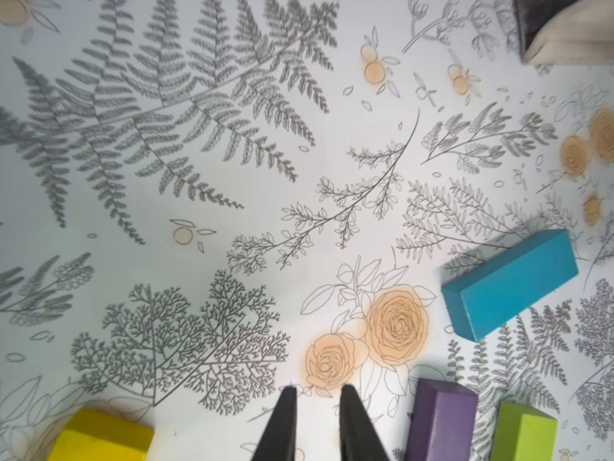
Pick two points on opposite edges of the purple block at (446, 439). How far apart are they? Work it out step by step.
Physical size ≈ 3.2 cm
Endpoints: (409, 434), (470, 443)
Size in the image = √((470 - 409)² + (443 - 434)²) = 62 px
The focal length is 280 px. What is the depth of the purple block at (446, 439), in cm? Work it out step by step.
Distance from the camera = focal length · physical size / size in the image = 280 · 3.2 / 62 = 14.5 cm
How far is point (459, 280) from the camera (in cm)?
16.2
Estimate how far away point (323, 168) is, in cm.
14.3
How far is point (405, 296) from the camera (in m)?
0.156
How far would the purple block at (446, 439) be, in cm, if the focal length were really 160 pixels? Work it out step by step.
Distance from the camera = focal length · physical size / size in the image = 160 · 3.2 / 62 = 8.3 cm
